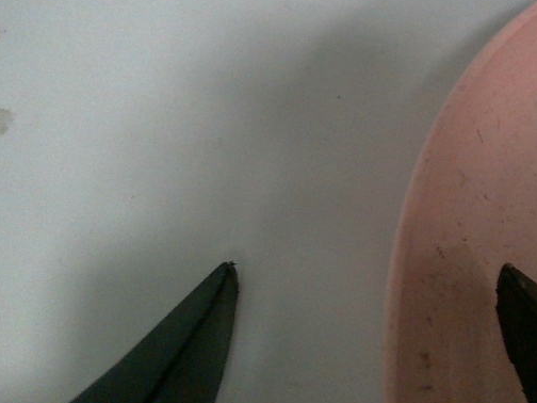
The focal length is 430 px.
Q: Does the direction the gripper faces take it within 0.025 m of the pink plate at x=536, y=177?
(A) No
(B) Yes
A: (A) No
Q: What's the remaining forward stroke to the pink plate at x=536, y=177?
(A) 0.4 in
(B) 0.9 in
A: (B) 0.9 in
